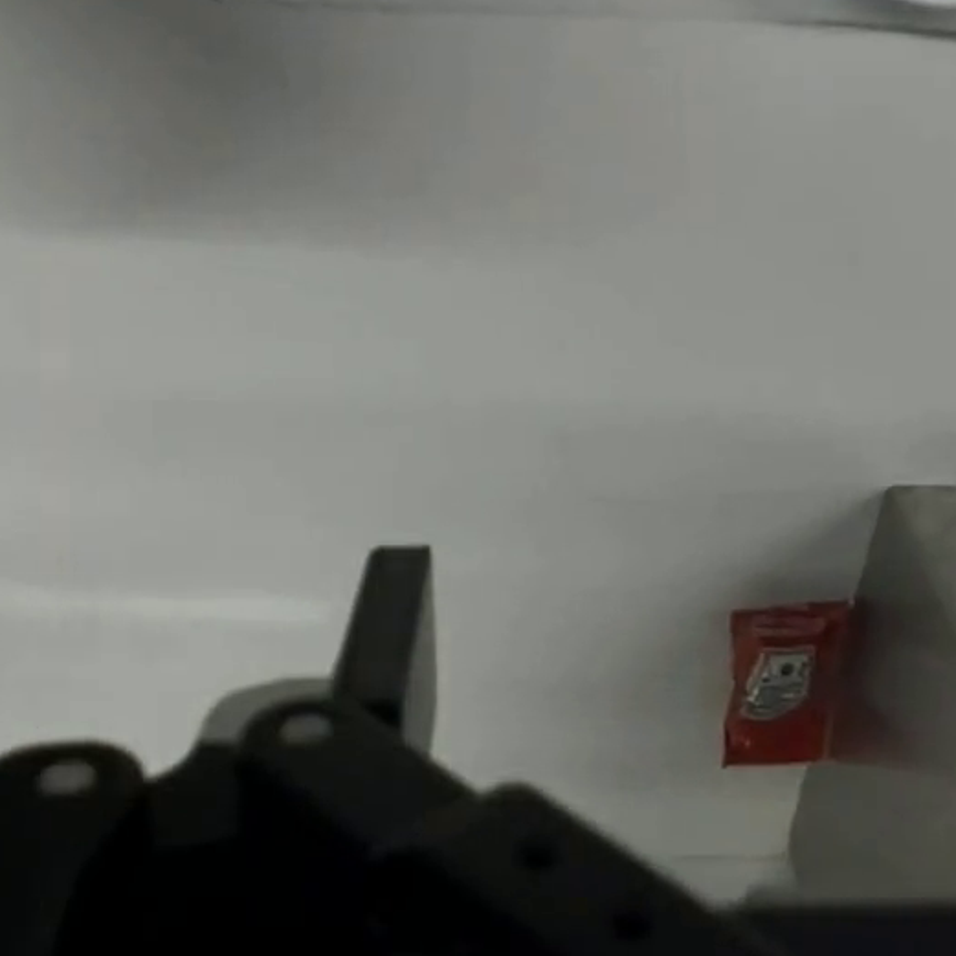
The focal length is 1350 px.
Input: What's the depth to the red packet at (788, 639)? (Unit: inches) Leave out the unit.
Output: 16.9
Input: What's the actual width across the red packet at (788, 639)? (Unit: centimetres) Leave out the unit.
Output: 3.3
